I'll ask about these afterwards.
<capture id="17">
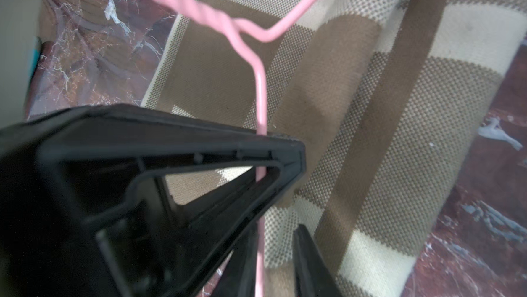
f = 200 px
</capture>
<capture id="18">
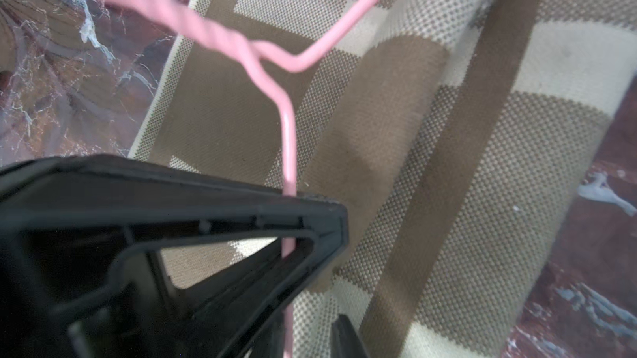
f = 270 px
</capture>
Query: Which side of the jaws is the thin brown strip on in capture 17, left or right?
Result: Right
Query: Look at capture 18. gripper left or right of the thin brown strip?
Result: Left
